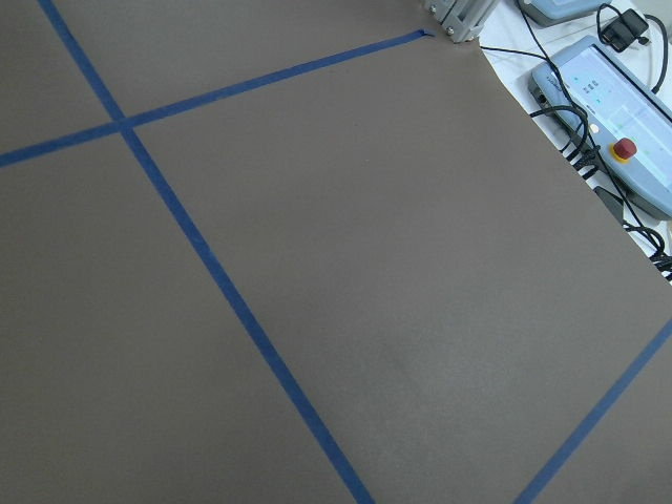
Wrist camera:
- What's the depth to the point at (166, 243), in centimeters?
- 33.9 centimeters
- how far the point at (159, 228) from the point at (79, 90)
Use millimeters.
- 128 millimeters
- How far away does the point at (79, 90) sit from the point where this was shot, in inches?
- 14.4 inches
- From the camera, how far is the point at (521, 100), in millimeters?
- 723 millimeters
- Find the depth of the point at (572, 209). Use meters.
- 0.501 meters
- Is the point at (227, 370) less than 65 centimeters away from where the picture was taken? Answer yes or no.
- yes
